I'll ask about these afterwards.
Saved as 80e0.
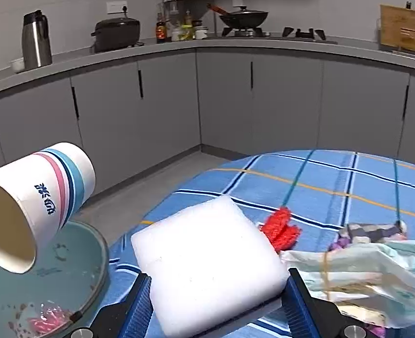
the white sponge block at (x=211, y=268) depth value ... 12 centimeters
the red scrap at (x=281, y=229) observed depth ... 29 centimeters
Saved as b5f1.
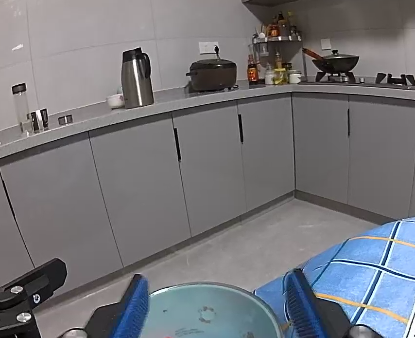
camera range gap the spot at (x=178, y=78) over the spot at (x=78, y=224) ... 80 centimeters
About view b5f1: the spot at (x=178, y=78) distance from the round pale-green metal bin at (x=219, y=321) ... 179 centimeters
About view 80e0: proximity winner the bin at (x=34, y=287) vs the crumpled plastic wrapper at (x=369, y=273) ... the crumpled plastic wrapper
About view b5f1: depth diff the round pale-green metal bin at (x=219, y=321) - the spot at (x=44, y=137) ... -61 centimeters
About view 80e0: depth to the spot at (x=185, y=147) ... 198 centimeters
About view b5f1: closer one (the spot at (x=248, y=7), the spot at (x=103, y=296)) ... the spot at (x=103, y=296)
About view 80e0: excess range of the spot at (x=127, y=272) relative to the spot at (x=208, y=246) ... 15 centimeters
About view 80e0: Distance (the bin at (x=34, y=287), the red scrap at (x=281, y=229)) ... 40 centimeters
